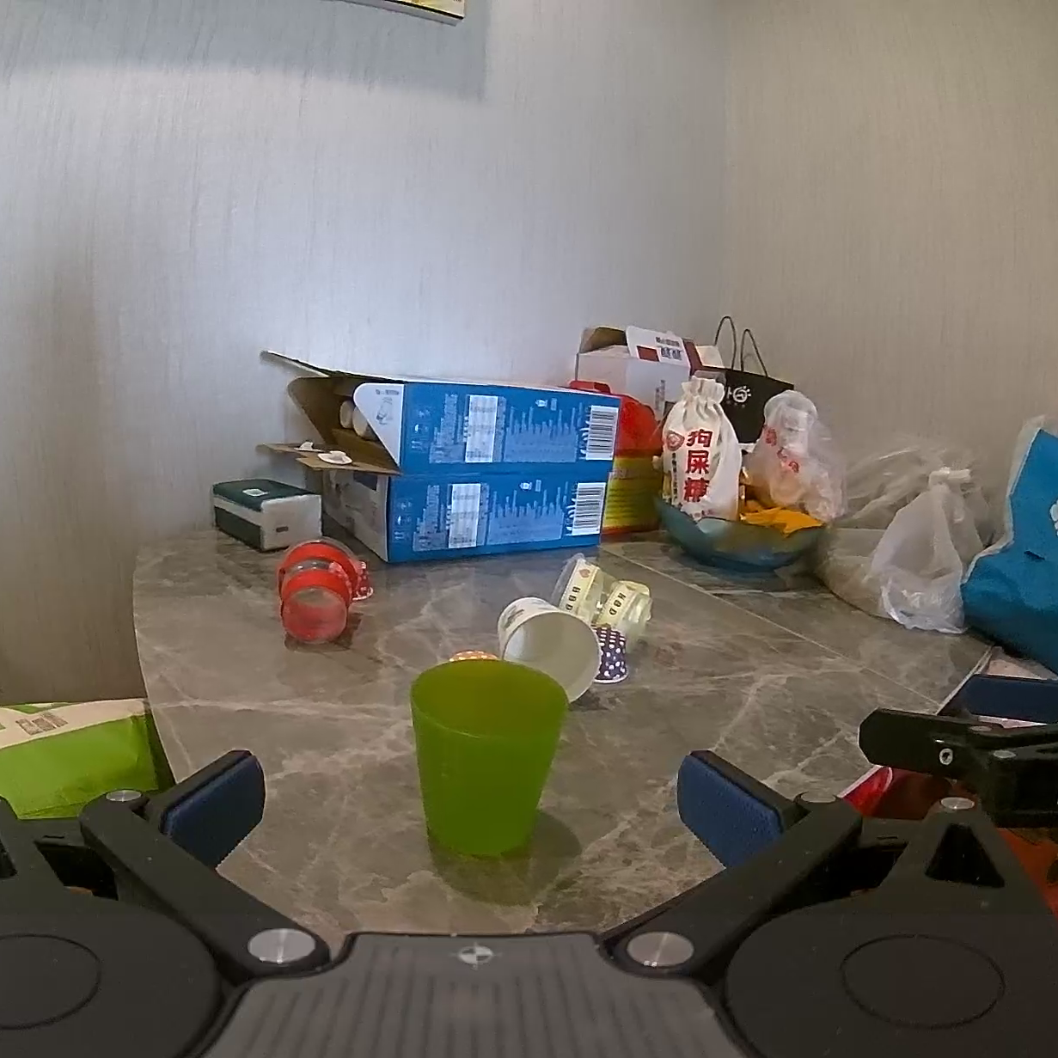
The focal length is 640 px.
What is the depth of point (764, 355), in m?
1.118
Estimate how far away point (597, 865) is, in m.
0.304
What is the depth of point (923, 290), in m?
0.802
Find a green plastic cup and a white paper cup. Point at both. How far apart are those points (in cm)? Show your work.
Green plastic cup: at (480, 797), depth ≈ 28.7 cm
White paper cup: at (543, 638), depth ≈ 43.8 cm
Gap across the image ≈ 8.1 cm
Depth gap = 43.8 - 28.7 = 15.1 cm
Total distance = sqrt(gap across the image^2 + depth gap^2) = sqrt(8.1^2 + 15.1^2) = 17.1 cm
